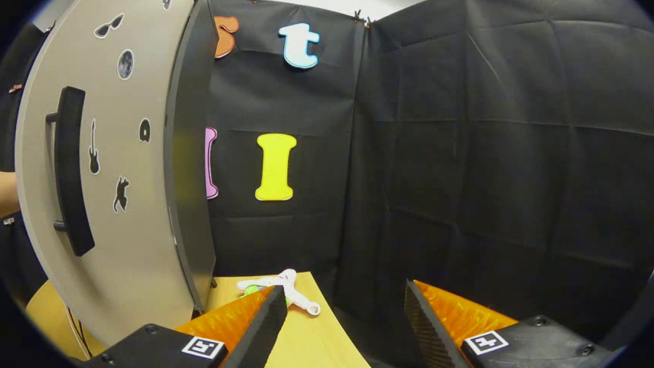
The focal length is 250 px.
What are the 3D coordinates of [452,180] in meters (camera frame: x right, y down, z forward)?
(0.379, -0.009, 0.677)

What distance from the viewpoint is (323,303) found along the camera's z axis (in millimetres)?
688

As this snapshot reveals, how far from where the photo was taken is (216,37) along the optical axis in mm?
585

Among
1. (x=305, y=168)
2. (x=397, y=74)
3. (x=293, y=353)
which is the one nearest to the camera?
(x=293, y=353)

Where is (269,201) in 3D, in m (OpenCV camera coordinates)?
(-0.248, 0.086, 1.045)

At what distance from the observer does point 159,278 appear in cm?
31.8

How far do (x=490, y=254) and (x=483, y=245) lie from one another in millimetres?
38

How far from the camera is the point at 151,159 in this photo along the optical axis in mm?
332

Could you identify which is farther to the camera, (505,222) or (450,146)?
(450,146)

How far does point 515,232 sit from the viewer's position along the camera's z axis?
19.27 inches

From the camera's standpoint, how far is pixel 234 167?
0.958 m

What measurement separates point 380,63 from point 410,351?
4.707 feet

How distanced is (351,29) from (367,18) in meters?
0.177

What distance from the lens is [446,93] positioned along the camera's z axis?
68.5 cm

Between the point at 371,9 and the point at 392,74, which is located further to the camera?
the point at 371,9

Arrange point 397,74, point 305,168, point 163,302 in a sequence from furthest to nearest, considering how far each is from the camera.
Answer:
point 305,168 > point 397,74 > point 163,302

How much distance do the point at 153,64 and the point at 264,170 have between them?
0.755 metres

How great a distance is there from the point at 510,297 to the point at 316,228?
89.3 centimetres

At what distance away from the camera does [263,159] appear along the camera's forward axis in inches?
39.52

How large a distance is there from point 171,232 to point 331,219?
2.790 feet

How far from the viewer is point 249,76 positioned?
35.68 inches

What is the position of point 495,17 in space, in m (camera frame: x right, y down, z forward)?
(0.520, -0.592, 0.459)

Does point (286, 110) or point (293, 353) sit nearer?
point (293, 353)
